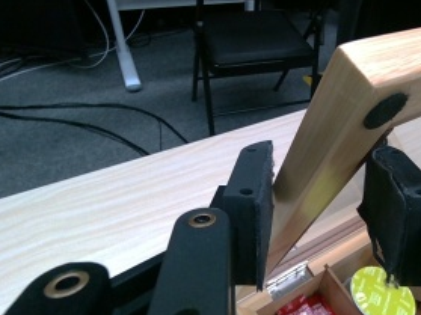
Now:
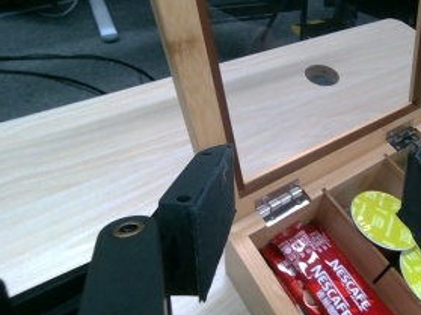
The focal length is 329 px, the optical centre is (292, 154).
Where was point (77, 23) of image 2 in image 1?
[105, 74]
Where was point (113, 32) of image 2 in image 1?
[137, 82]
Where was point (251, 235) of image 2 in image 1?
[258, 311]
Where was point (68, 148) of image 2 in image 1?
[96, 212]
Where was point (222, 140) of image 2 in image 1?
hidden
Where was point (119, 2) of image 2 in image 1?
[144, 54]
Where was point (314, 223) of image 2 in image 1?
[317, 295]
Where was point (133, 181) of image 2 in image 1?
[152, 246]
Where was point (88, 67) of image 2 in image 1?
[111, 115]
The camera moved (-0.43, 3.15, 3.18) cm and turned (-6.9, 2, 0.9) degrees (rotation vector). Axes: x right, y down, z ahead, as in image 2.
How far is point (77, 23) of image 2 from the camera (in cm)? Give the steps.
Same point in image 1: (105, 74)
Lens distortion: small
Corrected for the turn = (105, 74) rotated by (6.9, -2, -0.9) degrees = (80, 32)
Disparity in y = 32 − 23 = 9 px, too small to triangulate
Depth ≈ 154.5 cm
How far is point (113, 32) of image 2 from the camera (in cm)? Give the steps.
Same point in image 1: (137, 82)
Lens distortion: small
Corrected for the turn = (137, 82) rotated by (6.9, -2, -0.9) degrees = (116, 40)
Disparity in y = 40 − 32 = 8 px, too small to triangulate
Depth ≈ 147.7 cm
